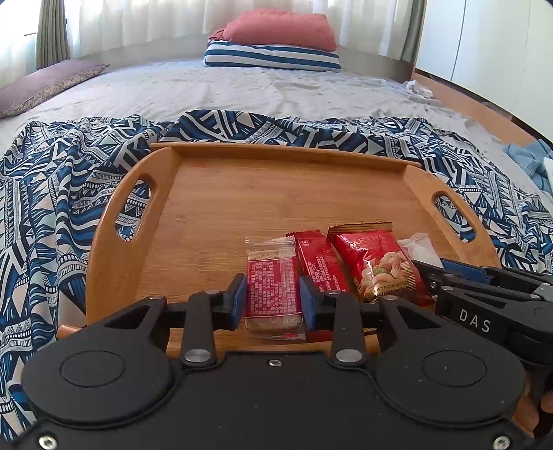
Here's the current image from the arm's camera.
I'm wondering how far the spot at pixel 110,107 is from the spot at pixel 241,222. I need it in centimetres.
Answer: 53.4 centimetres.
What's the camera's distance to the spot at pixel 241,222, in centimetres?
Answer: 22.3 centimetres.
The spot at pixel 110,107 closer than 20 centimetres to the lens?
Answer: No.
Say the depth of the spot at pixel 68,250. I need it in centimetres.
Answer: 14.8 centimetres.
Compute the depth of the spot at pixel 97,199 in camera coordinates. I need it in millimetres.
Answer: 220 millimetres.
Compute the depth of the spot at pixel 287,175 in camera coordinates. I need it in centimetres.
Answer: 28.8 centimetres.
